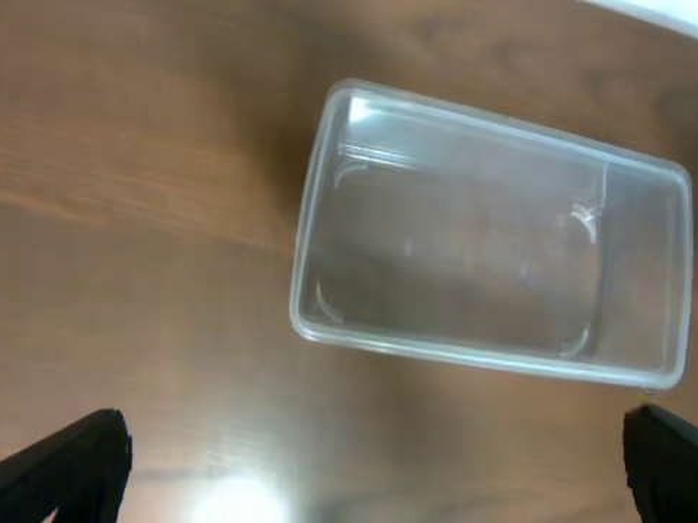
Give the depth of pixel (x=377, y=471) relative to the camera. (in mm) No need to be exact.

~407 mm.

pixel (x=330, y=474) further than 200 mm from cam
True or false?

True.

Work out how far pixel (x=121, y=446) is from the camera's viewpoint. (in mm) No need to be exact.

~93 mm.

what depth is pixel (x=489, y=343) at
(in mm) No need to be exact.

~436 mm.

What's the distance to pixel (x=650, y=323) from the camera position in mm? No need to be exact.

~386 mm.

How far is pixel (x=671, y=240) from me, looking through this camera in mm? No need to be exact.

~382 mm.

